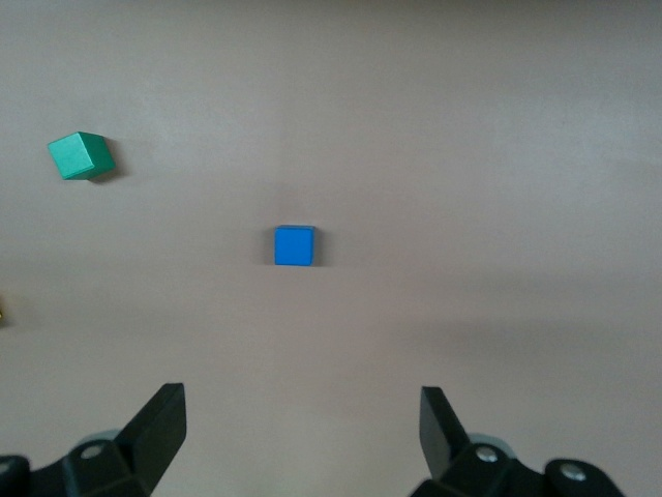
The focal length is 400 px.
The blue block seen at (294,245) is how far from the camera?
53.0 cm
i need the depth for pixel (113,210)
58.0 cm
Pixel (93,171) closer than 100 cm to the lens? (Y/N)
Y
